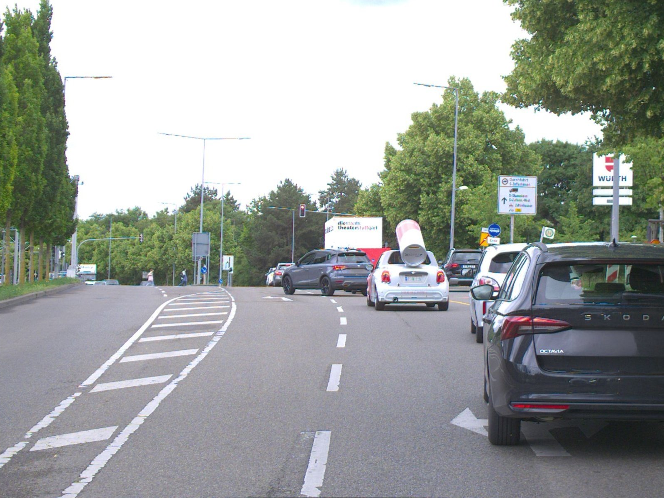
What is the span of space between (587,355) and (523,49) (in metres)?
17.2

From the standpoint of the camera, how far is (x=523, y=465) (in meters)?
9.50

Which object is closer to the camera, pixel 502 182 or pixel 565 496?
pixel 565 496

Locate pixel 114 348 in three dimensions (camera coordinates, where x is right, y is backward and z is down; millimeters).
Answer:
(-2991, -19533, 1362)

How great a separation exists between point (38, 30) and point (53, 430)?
42934mm

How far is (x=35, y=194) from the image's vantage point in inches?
1850

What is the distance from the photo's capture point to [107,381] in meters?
15.0

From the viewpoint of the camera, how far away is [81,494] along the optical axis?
8.28 meters

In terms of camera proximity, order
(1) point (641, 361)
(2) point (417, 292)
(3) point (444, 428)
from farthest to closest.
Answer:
(2) point (417, 292)
(3) point (444, 428)
(1) point (641, 361)

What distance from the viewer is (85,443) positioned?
10443 mm

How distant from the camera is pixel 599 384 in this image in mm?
8933

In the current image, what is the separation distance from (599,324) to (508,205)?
186 feet

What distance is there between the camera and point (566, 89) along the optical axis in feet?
77.8

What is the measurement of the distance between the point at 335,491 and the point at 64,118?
4507 centimetres

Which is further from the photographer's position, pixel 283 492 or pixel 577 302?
pixel 577 302

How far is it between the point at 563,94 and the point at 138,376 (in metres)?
11.1

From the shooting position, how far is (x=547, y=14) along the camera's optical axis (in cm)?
2397

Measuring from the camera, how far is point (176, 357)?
18.2 metres

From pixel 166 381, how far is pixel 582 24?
12.0 meters

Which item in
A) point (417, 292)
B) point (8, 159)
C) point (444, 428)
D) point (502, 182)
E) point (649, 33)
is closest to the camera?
point (444, 428)

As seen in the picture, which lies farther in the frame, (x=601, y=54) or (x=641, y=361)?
(x=601, y=54)

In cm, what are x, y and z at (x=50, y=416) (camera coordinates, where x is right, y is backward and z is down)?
(-239, -1208, 141)

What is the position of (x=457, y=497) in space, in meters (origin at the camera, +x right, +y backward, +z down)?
(0.74, -8.38, 1.46)
